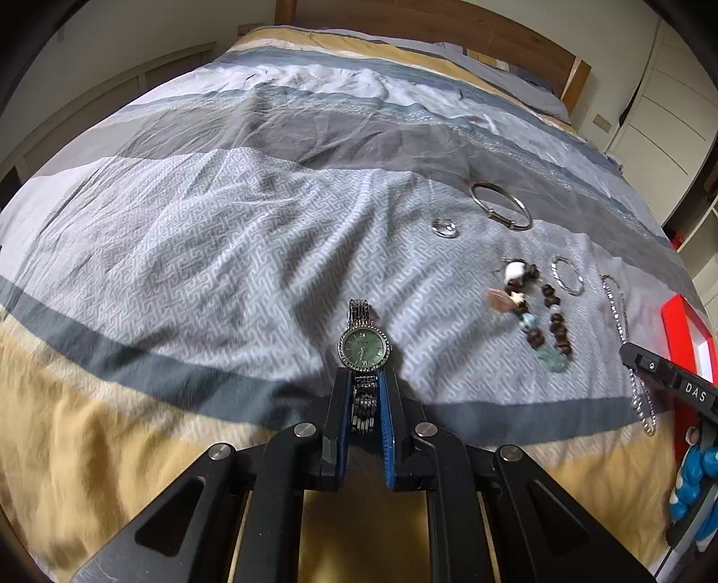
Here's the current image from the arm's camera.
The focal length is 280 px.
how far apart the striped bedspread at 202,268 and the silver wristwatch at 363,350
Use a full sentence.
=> The Euclidean distance from the striped bedspread at 202,268 to the silver wristwatch at 363,350 measures 9.6 centimeters.
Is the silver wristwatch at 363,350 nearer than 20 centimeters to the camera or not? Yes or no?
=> Yes
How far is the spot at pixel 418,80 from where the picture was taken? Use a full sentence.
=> As far as I can tell, the spot at pixel 418,80 is 57.9 centimeters from the camera.
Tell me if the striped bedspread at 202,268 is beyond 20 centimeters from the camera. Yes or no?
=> No
